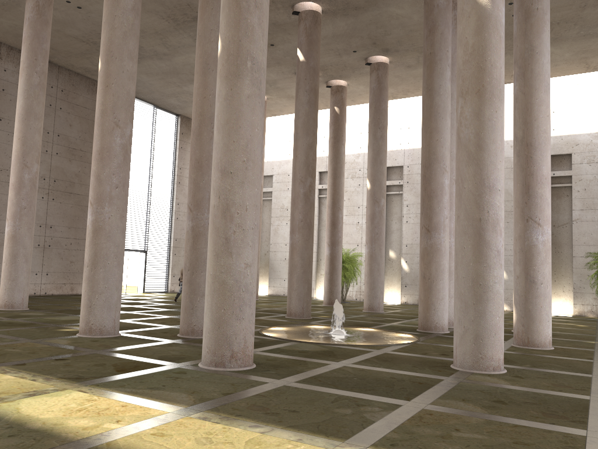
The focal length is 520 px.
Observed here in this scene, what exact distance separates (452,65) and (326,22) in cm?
509

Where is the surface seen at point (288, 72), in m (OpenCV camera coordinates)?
(-0.49, -6.92, 23.64)

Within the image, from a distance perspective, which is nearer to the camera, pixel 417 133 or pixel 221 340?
pixel 221 340

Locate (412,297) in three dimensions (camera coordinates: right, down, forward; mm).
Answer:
(5854, 3767, 26831)

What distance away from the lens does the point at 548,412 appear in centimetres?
594

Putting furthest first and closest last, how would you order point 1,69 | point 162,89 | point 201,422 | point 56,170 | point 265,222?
point 265,222 → point 162,89 → point 56,170 → point 1,69 → point 201,422

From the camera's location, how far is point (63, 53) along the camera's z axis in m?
22.4

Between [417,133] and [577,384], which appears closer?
[577,384]

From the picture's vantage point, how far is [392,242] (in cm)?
2784

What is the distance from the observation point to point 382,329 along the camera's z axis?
46.3 feet

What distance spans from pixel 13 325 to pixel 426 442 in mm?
10622

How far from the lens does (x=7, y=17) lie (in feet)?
63.4

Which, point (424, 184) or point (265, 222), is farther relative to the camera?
point (265, 222)

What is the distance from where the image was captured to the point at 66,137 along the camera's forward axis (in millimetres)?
24130

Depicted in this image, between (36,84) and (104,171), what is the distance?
7.71 meters

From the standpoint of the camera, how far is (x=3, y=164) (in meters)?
21.6

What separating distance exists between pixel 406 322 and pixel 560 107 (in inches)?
565

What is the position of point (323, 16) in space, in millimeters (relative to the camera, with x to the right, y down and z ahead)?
(877, -7353, 18292)

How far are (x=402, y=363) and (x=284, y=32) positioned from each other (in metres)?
14.7

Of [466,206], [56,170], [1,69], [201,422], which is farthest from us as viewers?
[56,170]

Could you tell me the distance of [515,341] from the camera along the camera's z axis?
38.7 ft

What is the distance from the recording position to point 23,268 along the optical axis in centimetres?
1597

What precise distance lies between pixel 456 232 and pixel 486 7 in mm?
3846
